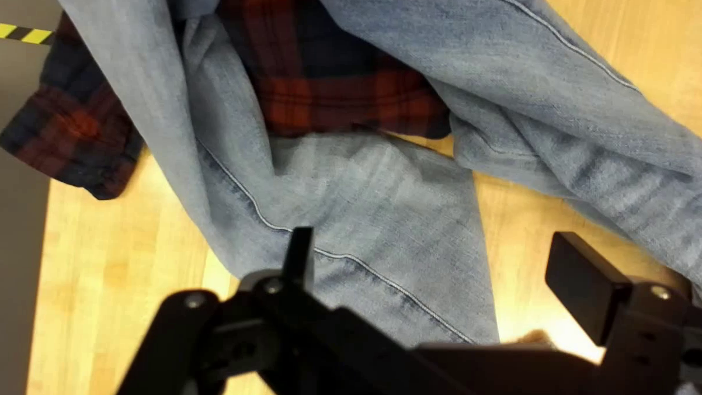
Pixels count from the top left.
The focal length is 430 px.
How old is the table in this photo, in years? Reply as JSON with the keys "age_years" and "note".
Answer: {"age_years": null, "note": "The table's age can't be told from the photo."}
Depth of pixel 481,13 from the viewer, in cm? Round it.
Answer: 24 cm.
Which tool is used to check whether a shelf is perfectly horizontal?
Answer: A spirit level
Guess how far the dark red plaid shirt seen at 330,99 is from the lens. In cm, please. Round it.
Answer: 30 cm.
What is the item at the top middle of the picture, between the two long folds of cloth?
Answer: It is a piece of dark red and navy plaid clothing.
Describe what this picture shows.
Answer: A black robotic gripper is above a light wooden table where blue denim trousers lie along with a dark red and navy plaid garment.
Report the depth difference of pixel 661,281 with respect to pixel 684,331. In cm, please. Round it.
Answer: 26 cm.
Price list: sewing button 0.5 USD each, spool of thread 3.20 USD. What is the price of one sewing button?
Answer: One sewing button costs 0.5 USD.
